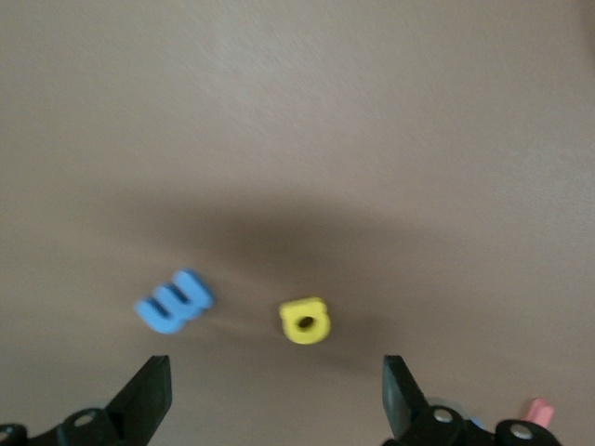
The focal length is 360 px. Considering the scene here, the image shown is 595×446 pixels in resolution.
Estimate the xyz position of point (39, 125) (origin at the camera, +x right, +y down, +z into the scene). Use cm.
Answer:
(-13.0, -5.0, 17.8)

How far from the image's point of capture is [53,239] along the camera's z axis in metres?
0.190

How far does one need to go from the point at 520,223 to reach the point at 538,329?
0.071 meters

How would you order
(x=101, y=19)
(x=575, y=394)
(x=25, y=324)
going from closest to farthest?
(x=101, y=19) → (x=25, y=324) → (x=575, y=394)

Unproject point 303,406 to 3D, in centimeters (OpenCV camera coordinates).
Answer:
(0.2, 11.2, 22.3)

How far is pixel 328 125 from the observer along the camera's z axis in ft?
0.615

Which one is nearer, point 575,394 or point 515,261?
point 515,261

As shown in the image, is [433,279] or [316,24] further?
[433,279]

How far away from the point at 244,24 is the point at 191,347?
0.579 feet

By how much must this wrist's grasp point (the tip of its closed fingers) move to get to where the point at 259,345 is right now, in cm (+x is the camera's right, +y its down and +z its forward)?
(-1.4, 0.7, 4.8)

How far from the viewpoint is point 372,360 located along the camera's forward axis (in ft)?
0.719

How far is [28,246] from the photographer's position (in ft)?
0.624

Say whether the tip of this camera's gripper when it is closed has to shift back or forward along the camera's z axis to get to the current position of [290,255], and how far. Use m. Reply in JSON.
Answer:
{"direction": "forward", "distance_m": 0.037}

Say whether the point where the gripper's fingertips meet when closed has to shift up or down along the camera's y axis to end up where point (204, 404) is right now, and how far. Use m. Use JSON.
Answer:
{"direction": "down", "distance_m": 0.046}

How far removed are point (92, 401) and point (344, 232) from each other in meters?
0.180

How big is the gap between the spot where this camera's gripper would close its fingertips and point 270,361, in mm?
54

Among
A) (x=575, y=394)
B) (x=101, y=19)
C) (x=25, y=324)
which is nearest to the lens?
(x=101, y=19)

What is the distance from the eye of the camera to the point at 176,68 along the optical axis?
0.579ft

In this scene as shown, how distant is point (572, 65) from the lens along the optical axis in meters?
0.189

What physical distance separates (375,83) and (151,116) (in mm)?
115

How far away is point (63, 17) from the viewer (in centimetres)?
16.8

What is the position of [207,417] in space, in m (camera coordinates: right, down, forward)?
(-0.057, 0.117, 0.220)

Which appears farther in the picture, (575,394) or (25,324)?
(575,394)

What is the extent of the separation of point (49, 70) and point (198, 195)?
0.091 m

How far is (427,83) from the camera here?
186 mm

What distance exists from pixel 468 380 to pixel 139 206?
0.732 ft

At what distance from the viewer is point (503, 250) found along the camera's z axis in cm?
20.9
